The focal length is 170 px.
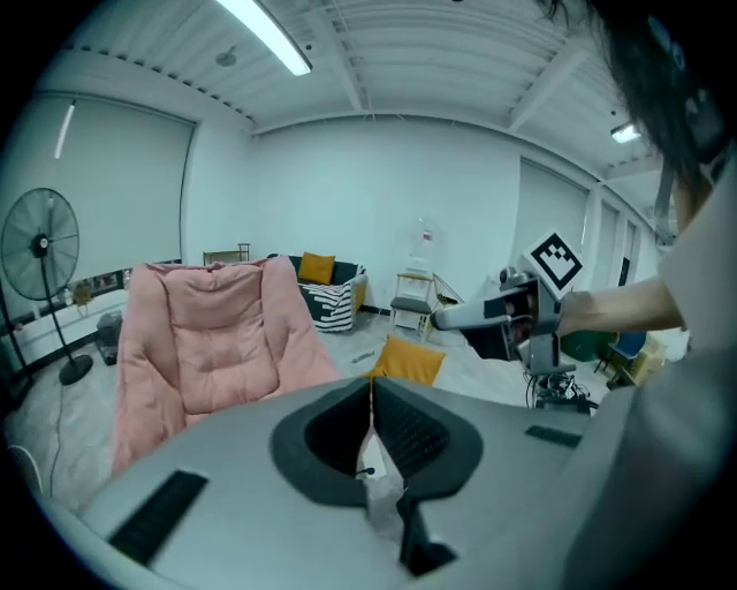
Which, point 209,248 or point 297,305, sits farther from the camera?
point 209,248

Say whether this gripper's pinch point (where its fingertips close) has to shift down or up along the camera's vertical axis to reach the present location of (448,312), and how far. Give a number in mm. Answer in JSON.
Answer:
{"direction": "up", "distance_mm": 30}

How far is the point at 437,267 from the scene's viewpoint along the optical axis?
2058 mm

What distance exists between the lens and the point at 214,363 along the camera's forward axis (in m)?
0.469

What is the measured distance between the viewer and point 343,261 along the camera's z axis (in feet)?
7.621

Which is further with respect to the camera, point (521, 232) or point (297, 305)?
point (521, 232)

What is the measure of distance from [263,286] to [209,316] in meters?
0.236

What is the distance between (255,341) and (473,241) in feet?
7.572

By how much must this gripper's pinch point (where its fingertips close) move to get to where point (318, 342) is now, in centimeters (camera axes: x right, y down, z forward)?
(-16.9, 11.6, 43.6)

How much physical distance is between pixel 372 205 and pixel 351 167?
24.00 inches

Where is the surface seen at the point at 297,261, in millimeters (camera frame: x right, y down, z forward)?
(-1024, -454, 2423)

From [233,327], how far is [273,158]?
2.944 metres

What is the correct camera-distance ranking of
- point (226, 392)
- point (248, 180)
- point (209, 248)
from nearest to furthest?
point (226, 392)
point (209, 248)
point (248, 180)

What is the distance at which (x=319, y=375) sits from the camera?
1.503 ft

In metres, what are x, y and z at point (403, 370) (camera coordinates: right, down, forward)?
(0.200, 0.434, 0.889)

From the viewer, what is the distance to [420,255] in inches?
74.59

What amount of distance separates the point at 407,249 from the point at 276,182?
87.80 inches

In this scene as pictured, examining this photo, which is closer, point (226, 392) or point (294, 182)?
point (226, 392)

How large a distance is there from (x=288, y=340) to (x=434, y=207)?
6.881 ft

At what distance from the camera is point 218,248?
217.0 centimetres

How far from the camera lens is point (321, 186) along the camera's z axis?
2.125m

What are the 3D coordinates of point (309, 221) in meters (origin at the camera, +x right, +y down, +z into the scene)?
(-0.824, -0.996, 2.288)

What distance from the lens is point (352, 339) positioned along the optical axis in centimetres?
171.4

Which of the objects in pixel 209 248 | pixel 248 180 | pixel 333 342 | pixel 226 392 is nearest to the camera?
pixel 226 392

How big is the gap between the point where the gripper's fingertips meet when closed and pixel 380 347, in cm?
159.2

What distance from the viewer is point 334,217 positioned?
86.48 inches

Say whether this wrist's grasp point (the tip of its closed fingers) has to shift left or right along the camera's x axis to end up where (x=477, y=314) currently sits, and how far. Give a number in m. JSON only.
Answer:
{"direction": "right", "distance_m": 0.110}
